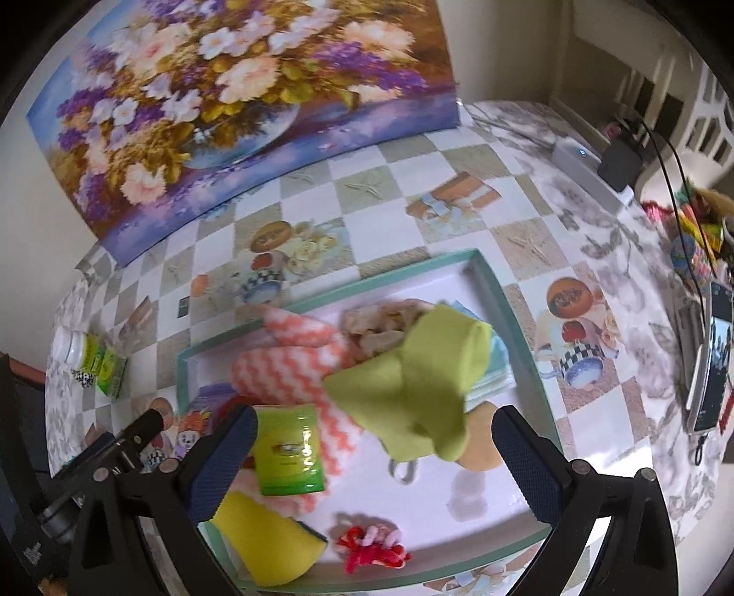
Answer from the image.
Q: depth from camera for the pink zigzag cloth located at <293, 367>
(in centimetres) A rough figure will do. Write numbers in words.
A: Twenty centimetres.
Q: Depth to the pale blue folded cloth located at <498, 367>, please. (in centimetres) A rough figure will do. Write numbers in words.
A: Eighteen centimetres.
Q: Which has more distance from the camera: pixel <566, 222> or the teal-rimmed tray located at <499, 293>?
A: Pixel <566, 222>.
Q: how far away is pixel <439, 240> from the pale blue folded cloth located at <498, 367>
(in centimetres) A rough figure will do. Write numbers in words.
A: Thirteen centimetres.
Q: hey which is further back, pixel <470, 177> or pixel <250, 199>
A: Pixel <250, 199>.
